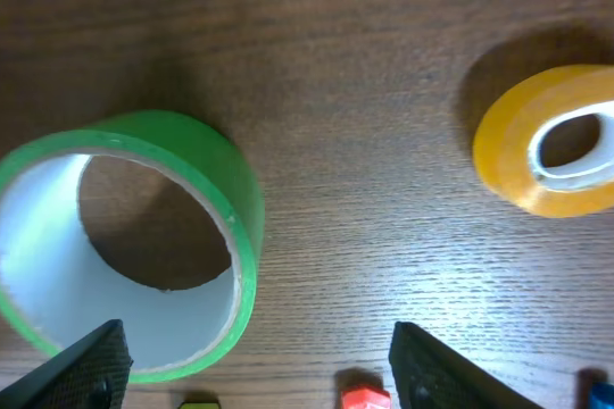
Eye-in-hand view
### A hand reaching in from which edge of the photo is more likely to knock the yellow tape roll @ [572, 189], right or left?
right

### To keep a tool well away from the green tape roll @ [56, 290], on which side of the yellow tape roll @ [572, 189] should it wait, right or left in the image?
right

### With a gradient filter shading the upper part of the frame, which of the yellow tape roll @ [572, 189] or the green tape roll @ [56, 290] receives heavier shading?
the yellow tape roll

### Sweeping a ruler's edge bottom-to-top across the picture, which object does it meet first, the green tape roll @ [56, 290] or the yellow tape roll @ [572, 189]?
the green tape roll

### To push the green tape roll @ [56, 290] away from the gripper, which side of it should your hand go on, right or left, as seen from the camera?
right

